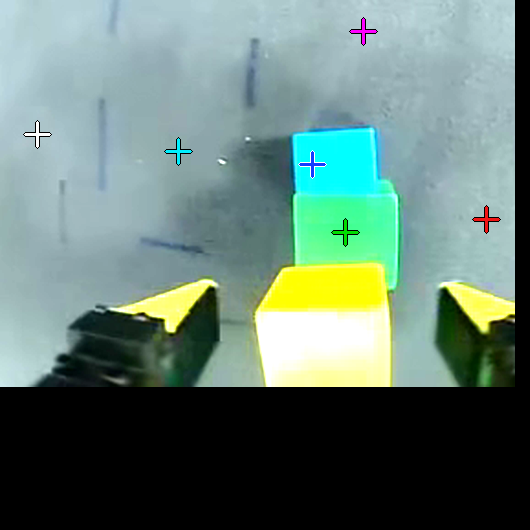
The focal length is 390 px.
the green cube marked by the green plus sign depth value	0.109 metres.
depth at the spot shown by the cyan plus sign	0.185 metres.
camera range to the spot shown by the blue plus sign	0.138 metres.
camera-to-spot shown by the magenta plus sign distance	0.153 metres.
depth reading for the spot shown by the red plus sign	0.150 metres.
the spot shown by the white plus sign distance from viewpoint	0.212 metres.
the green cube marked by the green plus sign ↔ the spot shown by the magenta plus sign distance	0.095 metres.
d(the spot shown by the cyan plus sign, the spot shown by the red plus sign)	0.147 metres.
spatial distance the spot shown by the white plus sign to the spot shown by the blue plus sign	0.176 metres.
